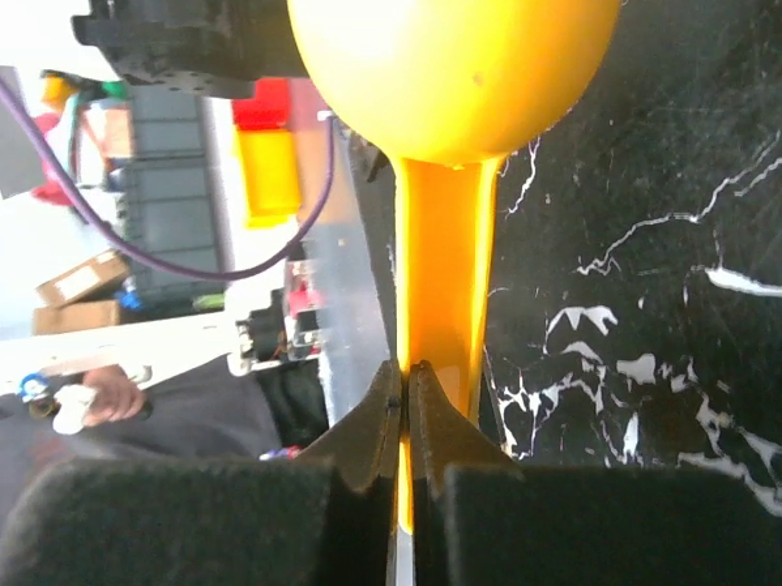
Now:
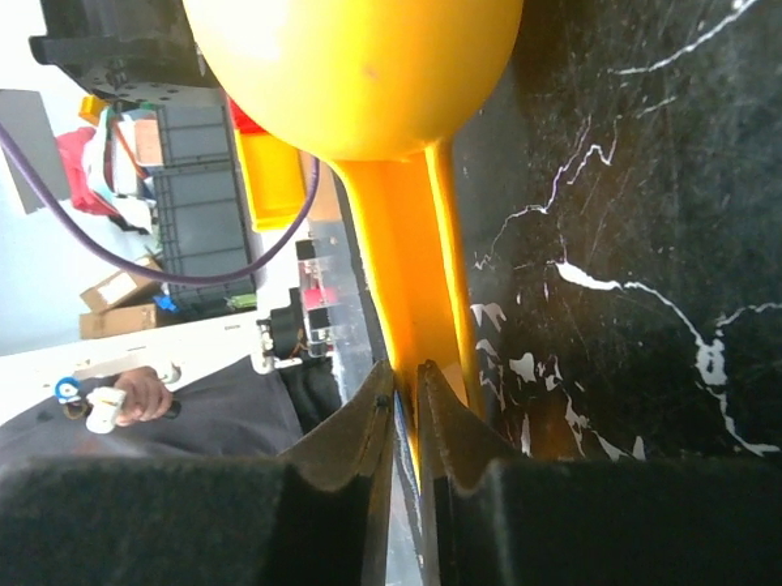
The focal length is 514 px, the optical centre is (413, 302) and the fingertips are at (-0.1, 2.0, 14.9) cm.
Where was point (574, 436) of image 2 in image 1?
[708, 434]
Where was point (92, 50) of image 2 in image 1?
[136, 34]
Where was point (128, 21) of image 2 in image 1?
[176, 8]
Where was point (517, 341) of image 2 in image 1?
[632, 343]
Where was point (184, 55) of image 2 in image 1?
[228, 46]
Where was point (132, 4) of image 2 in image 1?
out of view
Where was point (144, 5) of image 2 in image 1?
out of view
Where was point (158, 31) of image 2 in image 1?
[204, 21]
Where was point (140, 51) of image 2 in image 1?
[185, 39]
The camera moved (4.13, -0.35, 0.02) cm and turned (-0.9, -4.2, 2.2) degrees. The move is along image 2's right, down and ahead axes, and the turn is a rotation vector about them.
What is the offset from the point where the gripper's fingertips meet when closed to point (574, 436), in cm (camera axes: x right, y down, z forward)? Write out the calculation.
Same point in image 1: (708, 434)
Lens distortion: small
Without the rotation = (708, 434) rotated by (0.9, 4.2, -2.2) degrees = (764, 419)
Disparity in x = 764 - 574 = 190 px
Pixels from centre = 764 - 413 = 351 px
Depth = (focal length * move right - pixels from centre * move ahead) / disparity = (514 * 4.13 - 351 * 0.02) / 190 = (2122.82 - 7.02) / 190 = 2115.8 / 190 = 11.1 cm
Right of the camera = (x - centre x) * depth / focal length = (574 - 413) * 11.1 / 514 = 3.5 cm
Down from the camera = (y - centre y) * depth / focal length = (436 - 302) * 11.1 / 514 = 2.9 cm
Offset = (right, down, depth) - fingertips = (3.5, 2.9, 11.1) - (-0.1, 2.0, 14.9) = (3.6, 0.9, -3.8) cm
Would the fingertips close on that exact spot? no
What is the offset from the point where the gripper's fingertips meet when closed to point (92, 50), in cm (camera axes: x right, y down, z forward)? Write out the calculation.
Same point in image 1: (136, 34)
Lens distortion: small
Without the rotation = (136, 34) rotated by (0.9, 4.2, -2.2) degrees = (171, 43)
Disparity in x = 171 - 92 = 79 px
Pixels from centre = 171 - 413 = -242 px
Depth = (focal length * move right - pixels from centre * move ahead) / disparity = (514 * 4.13 - (-242) * 0.02) / 79 = (2122.82 - (-4.84)) / 79 = 2127.66 / 79 = 26.9 cm
Right of the camera: about -17.1 cm
Down from the camera: about -13.4 cm
Offset = (right, down, depth) - fingertips = (-17.1, -13.4, 26.9) - (-0.1, 2.0, 14.9) = (-17.0, -15.4, 12.0) cm
Would the fingertips close on that exact spot? no
